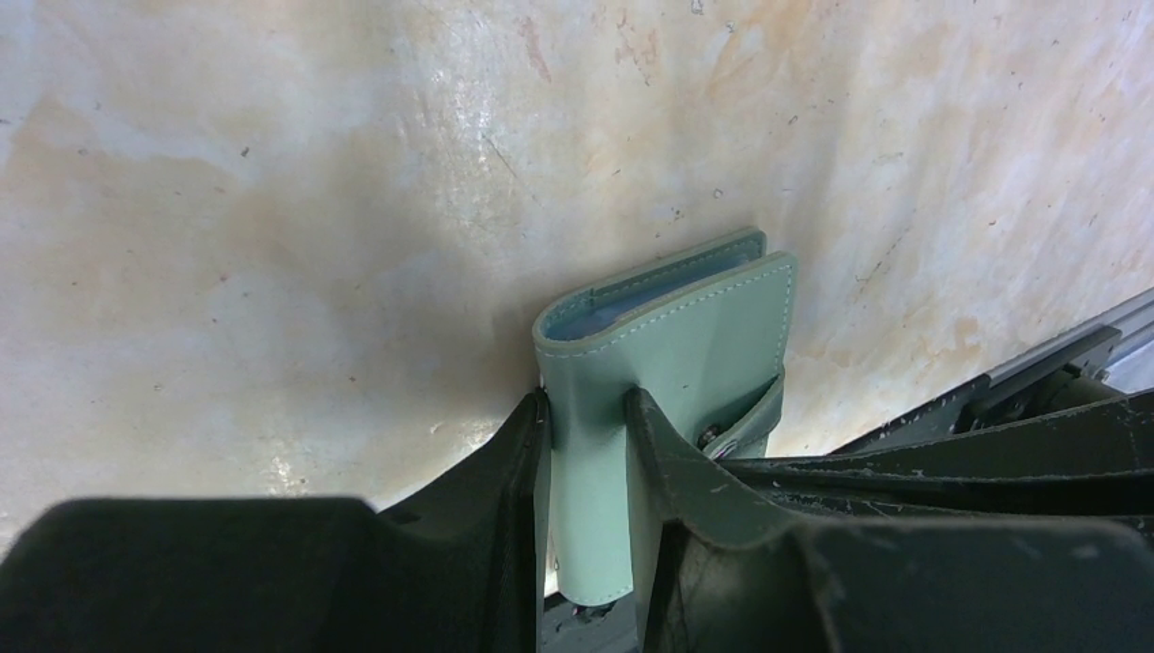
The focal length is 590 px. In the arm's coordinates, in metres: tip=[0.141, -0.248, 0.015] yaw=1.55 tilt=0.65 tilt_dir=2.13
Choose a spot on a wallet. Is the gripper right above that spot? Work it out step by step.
Wallet: pixel (675, 329)
Where the gripper would land: (586, 403)
Gap right in the image ≈ 0.020 m
Gap up in the image ≈ 0.020 m
Image right, in the arm's axes = (cos(yaw), sin(yaw)) = (cos(1.55), sin(1.55)) = (0.021, 1.000)
Image up, in the arm's axes = (-sin(yaw), cos(yaw)) = (-1.000, 0.021)
Move = gap right * image right + gap up * image up = 0.020 * (0.021, 1.000) + 0.020 * (-1.000, 0.021) = (-0.020, 0.020) m
Goal = tip + move = (0.141, -0.248) + (-0.020, 0.020) = (0.121, -0.228) m
Distance to move = sqrt((-0.020)^2 + 0.020^2) = 0.028 m
Lined up (within 0.02 m)? 0.028 >= 0.02, so no
